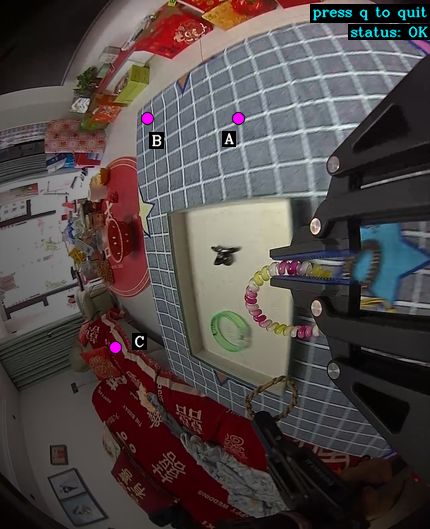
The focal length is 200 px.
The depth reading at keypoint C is 154 centimetres.
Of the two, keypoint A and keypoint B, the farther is keypoint B.
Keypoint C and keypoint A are 189 centimetres apart.
